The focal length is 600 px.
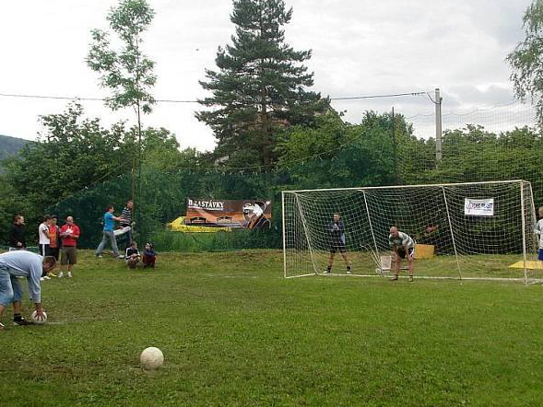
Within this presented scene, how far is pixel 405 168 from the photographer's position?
70.2ft

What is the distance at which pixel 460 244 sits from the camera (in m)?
18.6

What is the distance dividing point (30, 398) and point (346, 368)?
9.92 feet

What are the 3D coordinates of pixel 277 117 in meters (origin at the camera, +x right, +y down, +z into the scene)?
(0.46, -6.08, 42.41)

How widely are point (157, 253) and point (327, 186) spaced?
6.62m

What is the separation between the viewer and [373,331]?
26.7ft

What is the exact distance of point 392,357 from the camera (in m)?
6.70

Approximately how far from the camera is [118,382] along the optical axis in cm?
591

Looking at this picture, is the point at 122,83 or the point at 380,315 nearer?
the point at 380,315

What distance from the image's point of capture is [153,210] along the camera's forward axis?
21.9 m

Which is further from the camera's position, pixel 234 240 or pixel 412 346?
pixel 234 240

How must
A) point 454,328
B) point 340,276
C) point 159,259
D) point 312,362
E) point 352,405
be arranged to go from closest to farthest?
point 352,405
point 312,362
point 454,328
point 340,276
point 159,259

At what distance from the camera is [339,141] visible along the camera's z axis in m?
31.7

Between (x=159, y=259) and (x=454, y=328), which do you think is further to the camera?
(x=159, y=259)

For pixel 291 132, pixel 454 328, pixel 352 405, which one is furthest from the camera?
pixel 291 132

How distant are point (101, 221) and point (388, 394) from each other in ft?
59.3

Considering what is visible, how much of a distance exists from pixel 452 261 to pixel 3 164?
25952 millimetres

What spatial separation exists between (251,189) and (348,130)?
1126cm

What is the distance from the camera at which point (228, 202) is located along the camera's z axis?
72.3 feet

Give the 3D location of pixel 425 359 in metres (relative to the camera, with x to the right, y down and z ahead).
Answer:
(1.70, 1.73, 6.60)

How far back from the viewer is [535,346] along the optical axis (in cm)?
714

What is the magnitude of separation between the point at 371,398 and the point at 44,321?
18.4 ft

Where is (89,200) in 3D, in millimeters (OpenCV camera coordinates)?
(-6593, -119, 22154)
